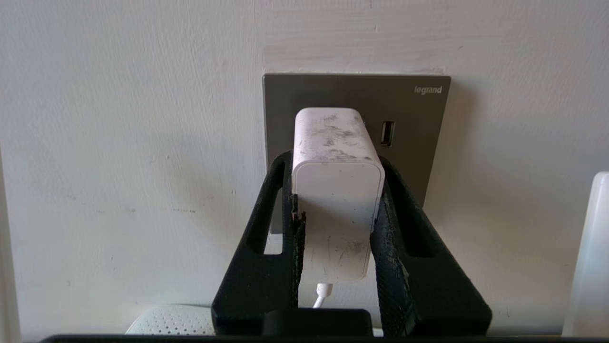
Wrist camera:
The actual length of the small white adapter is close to 0.073 m.
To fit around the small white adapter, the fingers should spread 0.028 m.
